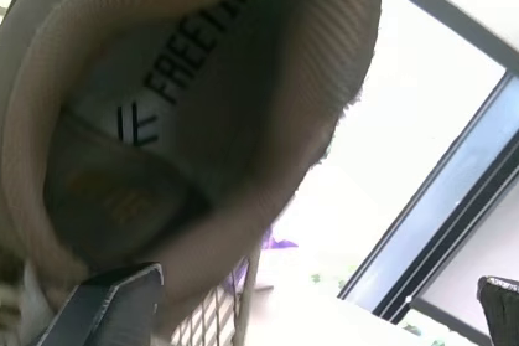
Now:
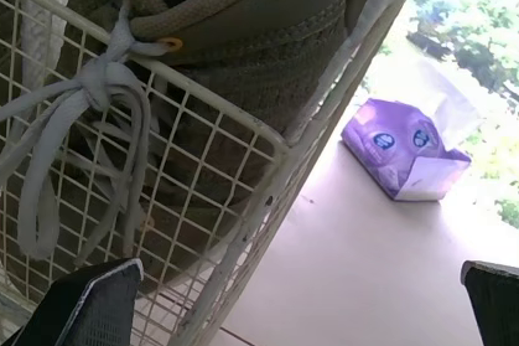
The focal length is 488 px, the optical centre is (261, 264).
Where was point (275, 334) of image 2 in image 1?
out of view
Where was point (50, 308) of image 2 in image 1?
on the gripper
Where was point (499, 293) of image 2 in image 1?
on the gripper
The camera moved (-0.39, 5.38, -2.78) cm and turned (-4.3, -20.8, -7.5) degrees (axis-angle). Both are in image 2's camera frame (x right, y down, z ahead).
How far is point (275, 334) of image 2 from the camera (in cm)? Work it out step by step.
In image 1: out of view, so can't triangulate
Estimated depth: about 33.6 cm
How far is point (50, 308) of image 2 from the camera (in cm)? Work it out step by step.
In image 1: it moves with the camera, so can't triangulate
Estimated depth: about 7.1 cm
